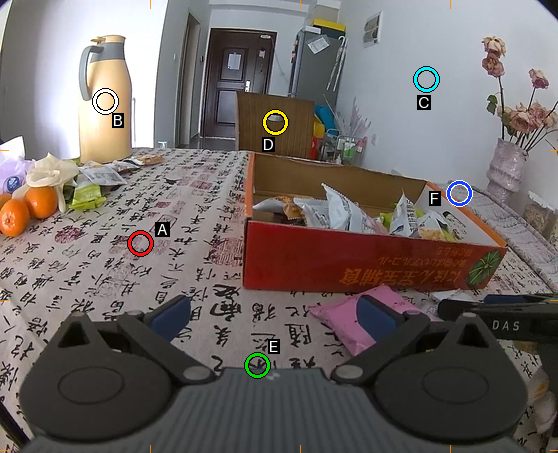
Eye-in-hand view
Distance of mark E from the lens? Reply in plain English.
The depth at mark E is 0.164 m.
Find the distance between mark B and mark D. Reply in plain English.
The 3D distance between mark B and mark D comes to 0.836 m.
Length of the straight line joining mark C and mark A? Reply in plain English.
Between mark C and mark A, the distance is 1.623 m.
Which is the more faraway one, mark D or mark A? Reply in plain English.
Ranking mark D and mark A by depth, the farther comes out as mark D.
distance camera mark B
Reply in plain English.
The camera sees mark B at a depth of 0.429 m.
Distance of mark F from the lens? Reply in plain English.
In camera coordinates, mark F has a depth of 0.655 m.
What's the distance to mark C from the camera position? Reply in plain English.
Mark C has a depth from the camera of 1.129 m.
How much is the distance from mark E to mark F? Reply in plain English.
A string stretched from mark E to mark F would measure 0.793 m.
